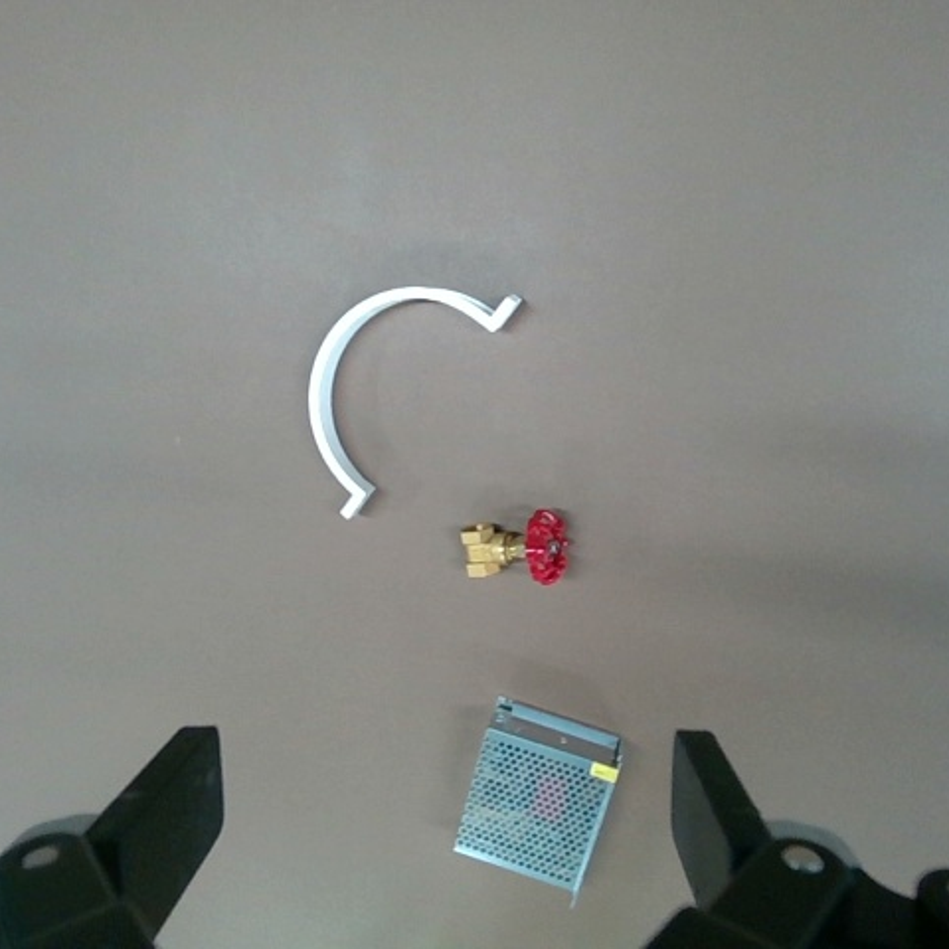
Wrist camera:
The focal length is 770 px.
Q1. In this wrist-cam shot, is the red valve at (548, 542) on the left or the right side of the fingers?
A1. In this image, the red valve at (548, 542) sits on the gripper's right.

Q2. how much further does the gripper need to advance to be level with the red valve at (548, 542)
Roughly is fine.
A2. The axial distance from the jaws to the red valve at (548, 542) is 36 cm.

